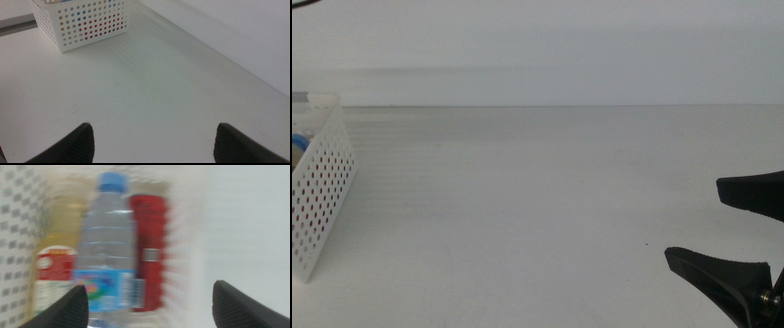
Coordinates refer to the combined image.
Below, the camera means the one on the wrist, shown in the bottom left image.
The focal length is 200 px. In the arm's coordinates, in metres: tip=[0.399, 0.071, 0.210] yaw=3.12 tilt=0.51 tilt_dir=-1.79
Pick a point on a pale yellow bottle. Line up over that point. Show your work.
Pale yellow bottle: pixel (57, 251)
Where the gripper would land: (137, 286)
Offset right in the picture ≈ -0.089 m
Offset up in the picture ≈ 0.043 m
Picture right, in the arm's axes = (cos(yaw), sin(yaw)) = (cos(3.12), sin(3.12)) = (-1.000, 0.022)
Picture up, in the arm's axes = (-sin(yaw), cos(yaw)) = (-0.022, -1.000)
Move = offset right × picture right + offset up × picture up = -0.089 × (-1.000, 0.022) + 0.043 × (-0.022, -1.000) = (0.088, -0.045) m
Goal = tip + move = (0.399, 0.071) + (0.088, -0.045) = (0.487, 0.026) m
Distance to move = √(0.088² + (-0.045)²) = 0.099 m
Lined up to begin with (within 0.02 m)? 0.099 ≥ 0.02, so no
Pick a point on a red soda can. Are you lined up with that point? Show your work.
Red soda can: pixel (149, 251)
Where the gripper would land: (137, 286)
Offset right in the picture ≈ 0.018 m
Offset up in the picture ≈ 0.044 m
Picture right, in the arm's axes = (cos(yaw), sin(yaw)) = (cos(3.12), sin(3.12)) = (-1.000, 0.022)
Picture up, in the arm's axes = (-sin(yaw), cos(yaw)) = (-0.022, -1.000)
Move = offset right × picture right + offset up × picture up = 0.018 × (-1.000, 0.022) + 0.044 × (-0.022, -1.000) = (-0.019, -0.044) m
Goal = tip + move = (0.399, 0.071) + (-0.019, -0.044) = (0.380, 0.027) m
Distance to move = √((-0.019)² + (-0.044)²) = 0.048 m
Lined up (within 0.02 m)? 0.048 ≥ 0.02, so no
